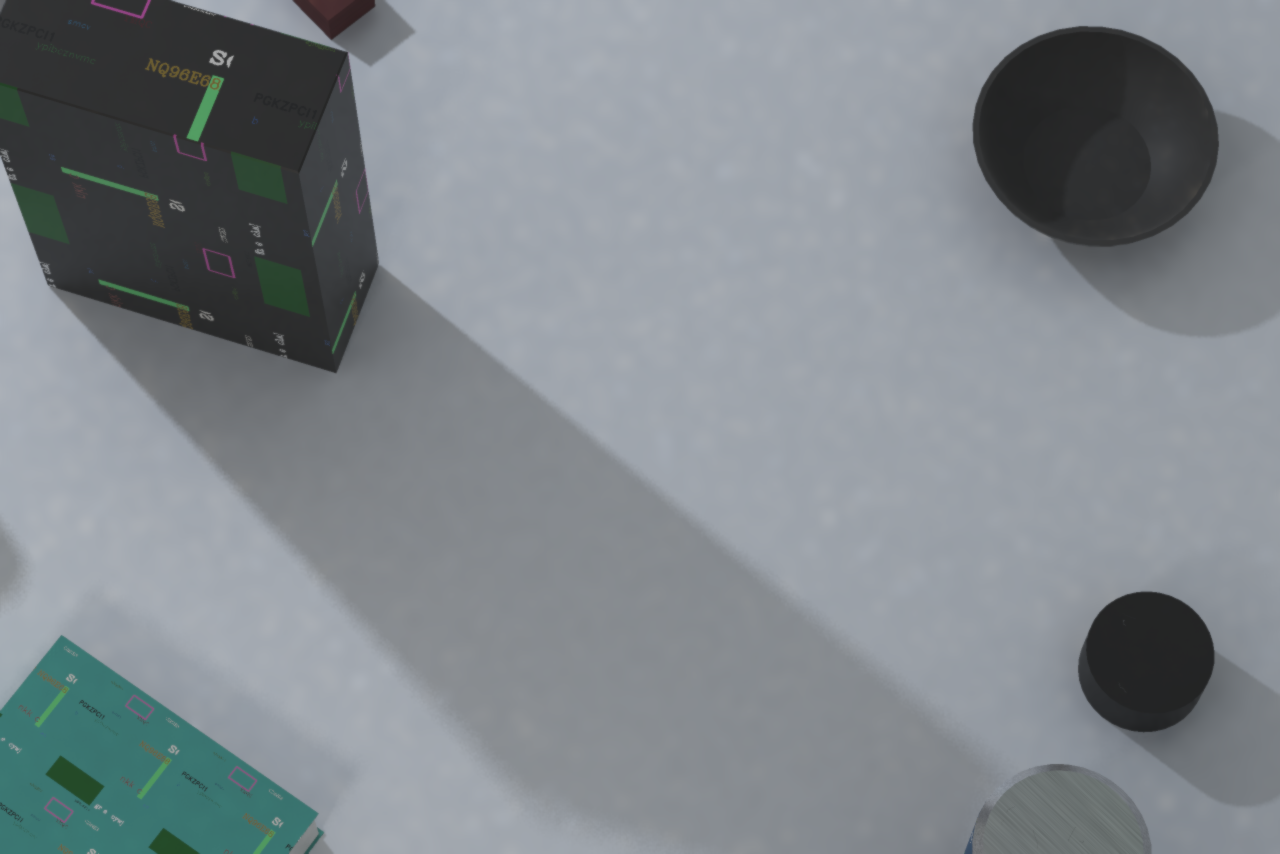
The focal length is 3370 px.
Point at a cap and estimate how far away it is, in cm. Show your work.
Position in the image: (1146, 661)
Endpoints: (1114, 724), (1176, 599)
Size in the image = √((1176 - 1114)² + (724 - 599)²) = 140 px
Actual size ≈ 6.3 cm
Distance = focal length · actual size / size in the image = 3370 · 6.3 / 140 = 151.7 cm
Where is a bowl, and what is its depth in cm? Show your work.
Position in the image: (1095, 136)
Endpoints: (973, 136), (1217, 136)
Size in the image = 1217 - 973 = 244 px
Actual size ≈ 11.5 cm
Distance = focal length · actual size / size in the image = 3370 · 11.5 / 244 = 158.8 cm
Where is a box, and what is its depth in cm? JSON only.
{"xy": [190, 169], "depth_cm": 141.6}
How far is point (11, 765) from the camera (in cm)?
147.3
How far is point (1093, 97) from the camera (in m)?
1.631
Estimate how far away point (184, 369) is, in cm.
157.9
